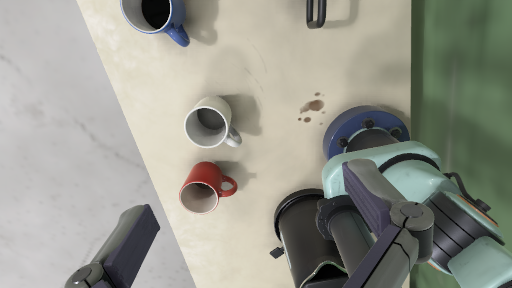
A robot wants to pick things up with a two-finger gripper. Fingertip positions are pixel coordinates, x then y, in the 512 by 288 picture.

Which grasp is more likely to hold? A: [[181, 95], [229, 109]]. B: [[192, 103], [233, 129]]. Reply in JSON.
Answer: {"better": "B", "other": "slips"}

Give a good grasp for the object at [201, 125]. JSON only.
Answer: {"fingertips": [[194, 103], [232, 123]]}

